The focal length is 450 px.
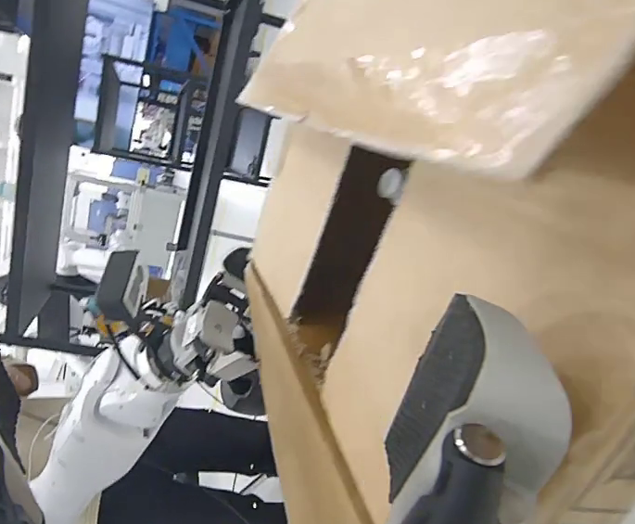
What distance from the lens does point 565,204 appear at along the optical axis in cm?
11.9

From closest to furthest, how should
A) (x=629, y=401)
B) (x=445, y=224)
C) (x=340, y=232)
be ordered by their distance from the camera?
1. (x=629, y=401)
2. (x=445, y=224)
3. (x=340, y=232)

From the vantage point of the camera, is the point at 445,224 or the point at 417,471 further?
the point at 445,224

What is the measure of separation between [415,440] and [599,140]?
0.082 meters

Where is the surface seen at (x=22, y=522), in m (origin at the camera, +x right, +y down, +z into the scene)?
(-0.045, 0.041, 0.061)

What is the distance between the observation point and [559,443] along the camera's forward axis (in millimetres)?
84

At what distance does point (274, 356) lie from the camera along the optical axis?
284mm

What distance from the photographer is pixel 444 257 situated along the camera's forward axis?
0.159m

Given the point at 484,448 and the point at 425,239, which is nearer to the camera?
the point at 484,448

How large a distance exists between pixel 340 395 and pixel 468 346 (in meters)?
0.130

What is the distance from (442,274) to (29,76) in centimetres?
77.7

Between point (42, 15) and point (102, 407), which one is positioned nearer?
point (102, 407)

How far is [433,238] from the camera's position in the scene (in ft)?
0.548

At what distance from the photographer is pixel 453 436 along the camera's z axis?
0.255 feet

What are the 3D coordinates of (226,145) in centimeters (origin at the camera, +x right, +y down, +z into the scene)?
(-15.9, -19.8, 77.6)

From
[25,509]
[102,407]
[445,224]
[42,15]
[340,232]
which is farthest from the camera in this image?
[42,15]

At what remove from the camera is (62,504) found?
0.524 metres

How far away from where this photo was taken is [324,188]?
278 millimetres

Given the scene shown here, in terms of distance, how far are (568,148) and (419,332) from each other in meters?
0.074

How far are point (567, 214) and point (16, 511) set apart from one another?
0.131m

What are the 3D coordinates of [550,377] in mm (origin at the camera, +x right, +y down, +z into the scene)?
(42, 22, 89)

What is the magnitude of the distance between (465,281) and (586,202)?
42 millimetres

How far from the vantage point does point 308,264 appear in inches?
11.01
